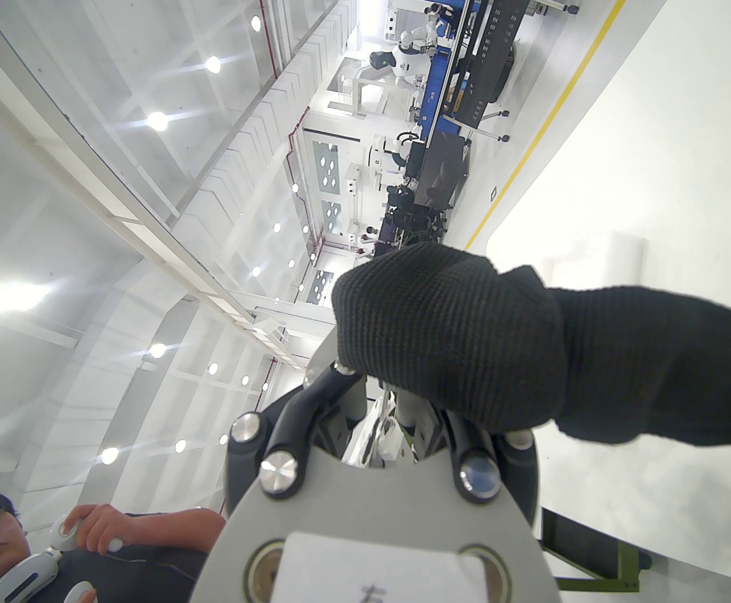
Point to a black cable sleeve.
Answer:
[485,354]

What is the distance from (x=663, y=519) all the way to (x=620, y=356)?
11.13 inches

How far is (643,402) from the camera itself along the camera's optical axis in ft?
0.303

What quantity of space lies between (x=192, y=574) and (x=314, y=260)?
7.704 metres

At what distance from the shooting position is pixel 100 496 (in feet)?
11.181

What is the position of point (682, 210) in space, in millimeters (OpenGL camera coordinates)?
(310, 80, -264)

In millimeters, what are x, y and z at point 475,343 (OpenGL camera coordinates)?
(29, -16, -81)

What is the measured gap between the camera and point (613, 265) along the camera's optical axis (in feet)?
1.000

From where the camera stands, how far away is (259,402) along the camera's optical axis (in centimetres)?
699.1

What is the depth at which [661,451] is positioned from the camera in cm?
23.8

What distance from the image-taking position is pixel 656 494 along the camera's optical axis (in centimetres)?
23.1

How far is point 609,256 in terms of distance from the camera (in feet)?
1.009

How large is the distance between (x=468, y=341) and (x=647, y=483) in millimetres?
328

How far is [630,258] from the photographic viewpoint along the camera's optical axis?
0.986 feet
